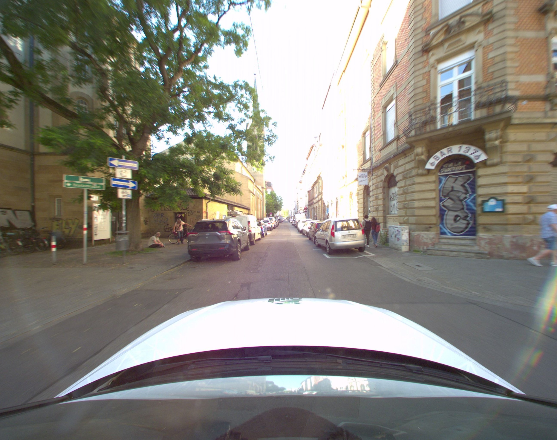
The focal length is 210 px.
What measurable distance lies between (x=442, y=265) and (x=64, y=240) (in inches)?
678

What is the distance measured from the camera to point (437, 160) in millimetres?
8087

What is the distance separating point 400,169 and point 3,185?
1932cm

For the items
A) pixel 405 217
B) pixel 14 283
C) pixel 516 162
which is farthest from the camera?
pixel 405 217

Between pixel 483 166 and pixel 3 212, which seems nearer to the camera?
pixel 483 166

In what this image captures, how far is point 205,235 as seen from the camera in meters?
7.43

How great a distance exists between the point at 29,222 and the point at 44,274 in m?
8.58

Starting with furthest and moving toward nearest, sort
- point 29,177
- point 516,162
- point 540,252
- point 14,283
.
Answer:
1. point 29,177
2. point 516,162
3. point 540,252
4. point 14,283

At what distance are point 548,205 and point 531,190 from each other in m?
1.26

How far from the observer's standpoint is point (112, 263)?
23.7ft

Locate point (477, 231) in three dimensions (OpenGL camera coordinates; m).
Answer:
(7.13, -0.45, -7.62)

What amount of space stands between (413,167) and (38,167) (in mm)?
19231

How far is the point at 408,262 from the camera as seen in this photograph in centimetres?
714

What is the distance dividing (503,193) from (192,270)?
1070cm

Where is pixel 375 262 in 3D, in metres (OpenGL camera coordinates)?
(3.29, -1.53, -7.35)

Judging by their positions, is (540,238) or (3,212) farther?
(3,212)

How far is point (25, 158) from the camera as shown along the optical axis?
1111cm

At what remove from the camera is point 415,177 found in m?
8.92

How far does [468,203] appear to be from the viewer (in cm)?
796

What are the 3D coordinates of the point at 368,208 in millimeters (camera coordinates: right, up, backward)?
(6368, 759, -15342)

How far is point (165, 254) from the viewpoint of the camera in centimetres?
937

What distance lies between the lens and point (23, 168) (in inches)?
431

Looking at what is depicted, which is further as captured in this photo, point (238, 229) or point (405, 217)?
point (405, 217)
